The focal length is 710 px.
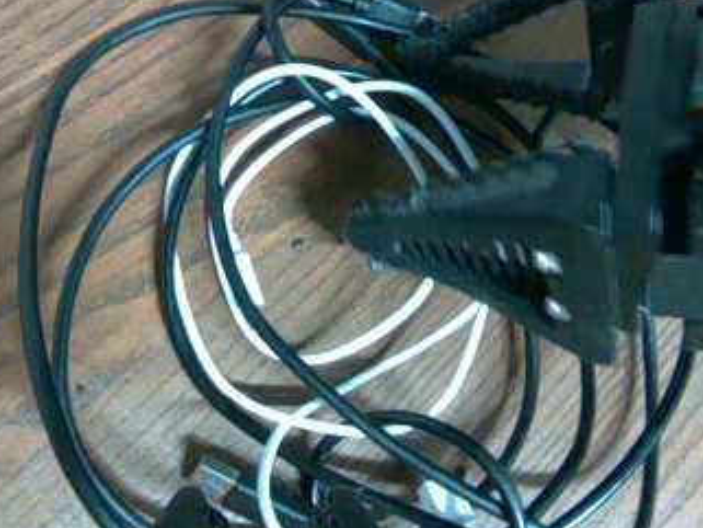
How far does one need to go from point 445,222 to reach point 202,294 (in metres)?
0.081

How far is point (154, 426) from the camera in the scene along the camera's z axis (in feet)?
0.680

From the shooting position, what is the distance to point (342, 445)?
0.226m

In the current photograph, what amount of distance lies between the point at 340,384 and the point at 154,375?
0.195 feet

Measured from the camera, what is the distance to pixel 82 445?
0.197 meters

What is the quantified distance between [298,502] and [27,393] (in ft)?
0.287

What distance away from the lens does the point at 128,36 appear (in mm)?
226

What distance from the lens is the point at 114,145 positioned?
0.718ft

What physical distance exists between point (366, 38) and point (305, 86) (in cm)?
3.4

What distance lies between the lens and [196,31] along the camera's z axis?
236 millimetres

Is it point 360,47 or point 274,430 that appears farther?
point 360,47

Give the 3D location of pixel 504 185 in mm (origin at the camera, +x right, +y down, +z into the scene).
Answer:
(36, -19, 175)

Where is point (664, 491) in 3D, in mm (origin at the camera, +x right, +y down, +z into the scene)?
(111, 82, 266)

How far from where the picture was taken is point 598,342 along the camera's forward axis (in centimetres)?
18.0

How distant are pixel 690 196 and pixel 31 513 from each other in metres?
0.184

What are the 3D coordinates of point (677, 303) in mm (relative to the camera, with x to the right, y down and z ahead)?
(71, 9, 166)

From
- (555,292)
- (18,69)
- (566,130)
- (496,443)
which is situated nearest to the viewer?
(555,292)

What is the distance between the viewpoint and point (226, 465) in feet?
0.694

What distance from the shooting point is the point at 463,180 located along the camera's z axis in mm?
187

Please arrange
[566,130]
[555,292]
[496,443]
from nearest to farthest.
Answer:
[555,292] → [496,443] → [566,130]

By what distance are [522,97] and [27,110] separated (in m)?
0.159

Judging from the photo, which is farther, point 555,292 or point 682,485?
point 682,485

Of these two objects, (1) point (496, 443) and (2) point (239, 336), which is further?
(1) point (496, 443)
